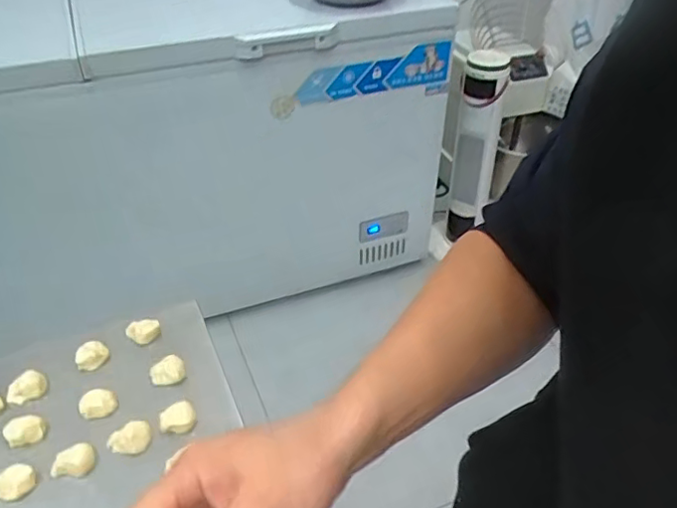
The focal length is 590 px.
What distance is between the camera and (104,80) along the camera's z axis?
4.227 feet

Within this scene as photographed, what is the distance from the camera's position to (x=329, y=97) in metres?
1.49

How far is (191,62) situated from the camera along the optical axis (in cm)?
131.4

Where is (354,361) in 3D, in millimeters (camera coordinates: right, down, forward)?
(47, 317, 1733)

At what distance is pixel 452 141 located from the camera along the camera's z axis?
176.0 centimetres

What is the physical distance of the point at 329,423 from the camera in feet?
1.11

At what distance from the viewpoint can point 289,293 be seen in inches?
73.62

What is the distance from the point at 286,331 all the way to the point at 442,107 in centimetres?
77.8

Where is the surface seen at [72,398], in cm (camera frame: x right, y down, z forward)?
(-23.2, 12.6, 51.4)

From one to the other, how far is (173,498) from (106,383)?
0.841 ft

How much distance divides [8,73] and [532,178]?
1.21 meters

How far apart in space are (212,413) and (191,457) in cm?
25.4

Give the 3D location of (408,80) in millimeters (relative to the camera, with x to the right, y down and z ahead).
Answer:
(182, -454, 1535)

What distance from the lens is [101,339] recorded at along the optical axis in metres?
0.54

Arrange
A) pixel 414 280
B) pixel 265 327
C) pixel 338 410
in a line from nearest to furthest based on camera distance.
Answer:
pixel 338 410 < pixel 265 327 < pixel 414 280

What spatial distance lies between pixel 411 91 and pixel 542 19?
92.0 cm

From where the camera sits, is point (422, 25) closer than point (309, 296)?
Yes

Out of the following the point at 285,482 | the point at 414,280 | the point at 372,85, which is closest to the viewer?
the point at 285,482

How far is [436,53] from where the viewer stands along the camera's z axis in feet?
4.96

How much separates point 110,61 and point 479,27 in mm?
1156

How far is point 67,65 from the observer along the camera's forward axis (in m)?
1.21

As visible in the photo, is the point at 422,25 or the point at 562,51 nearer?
the point at 422,25

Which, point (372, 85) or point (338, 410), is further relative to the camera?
point (372, 85)
